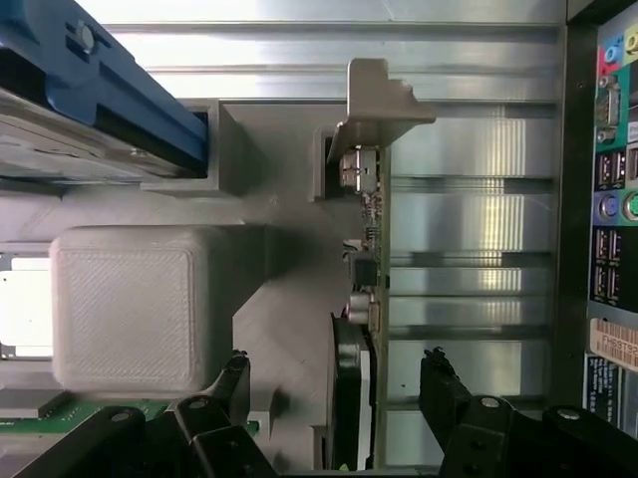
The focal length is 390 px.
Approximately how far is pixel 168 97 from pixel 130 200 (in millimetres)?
96

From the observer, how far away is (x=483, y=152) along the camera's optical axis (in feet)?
0.676

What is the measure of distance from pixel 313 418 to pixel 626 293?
0.160 metres

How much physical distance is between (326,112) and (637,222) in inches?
5.86

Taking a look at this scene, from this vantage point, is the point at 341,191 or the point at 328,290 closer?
the point at 341,191

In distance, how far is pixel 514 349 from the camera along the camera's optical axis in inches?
8.30

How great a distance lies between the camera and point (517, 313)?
210mm

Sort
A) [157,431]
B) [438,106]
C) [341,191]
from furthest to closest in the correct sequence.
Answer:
[438,106], [341,191], [157,431]

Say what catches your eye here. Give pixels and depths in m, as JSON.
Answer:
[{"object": "gpu", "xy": [365, 268], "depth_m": 0.133}]

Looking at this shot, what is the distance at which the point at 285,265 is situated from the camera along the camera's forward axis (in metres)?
0.206

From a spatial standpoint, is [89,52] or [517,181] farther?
[517,181]

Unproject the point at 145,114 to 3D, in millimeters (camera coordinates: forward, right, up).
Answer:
(110, -49, 37)

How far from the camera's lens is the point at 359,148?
12.2 centimetres

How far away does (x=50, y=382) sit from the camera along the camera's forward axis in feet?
0.668

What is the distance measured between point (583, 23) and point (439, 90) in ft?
0.230

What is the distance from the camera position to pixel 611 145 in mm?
177

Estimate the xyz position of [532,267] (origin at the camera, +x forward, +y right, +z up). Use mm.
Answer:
(209, 115, -13)

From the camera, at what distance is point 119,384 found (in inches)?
2.58
